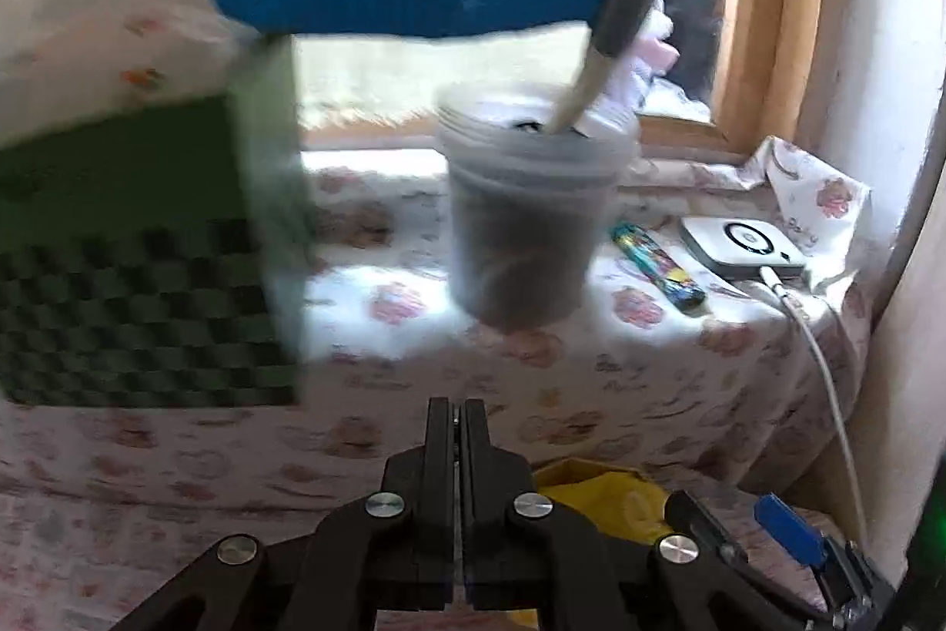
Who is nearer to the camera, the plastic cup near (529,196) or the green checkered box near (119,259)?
the green checkered box
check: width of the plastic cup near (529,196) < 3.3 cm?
no
